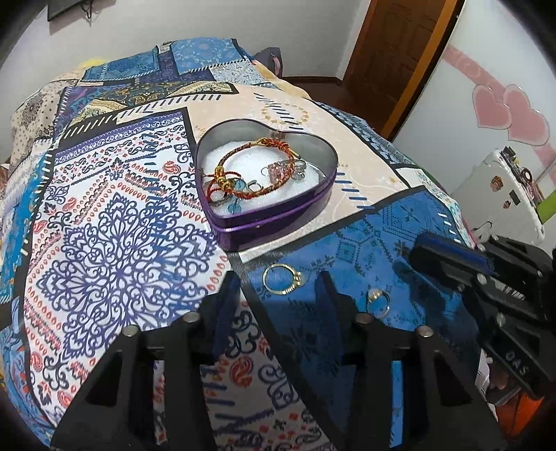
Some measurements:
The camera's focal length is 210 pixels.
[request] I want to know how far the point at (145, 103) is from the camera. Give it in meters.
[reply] The point at (145, 103) sits about 0.19 meters away.
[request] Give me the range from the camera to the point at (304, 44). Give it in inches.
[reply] Somewhere near 50 inches.
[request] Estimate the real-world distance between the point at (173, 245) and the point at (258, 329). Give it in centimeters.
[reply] Around 7 centimeters, point to point.
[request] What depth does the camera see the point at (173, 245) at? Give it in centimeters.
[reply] Its depth is about 13 centimeters.
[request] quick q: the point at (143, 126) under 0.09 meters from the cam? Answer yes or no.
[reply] No
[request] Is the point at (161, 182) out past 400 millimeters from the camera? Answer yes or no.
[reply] No
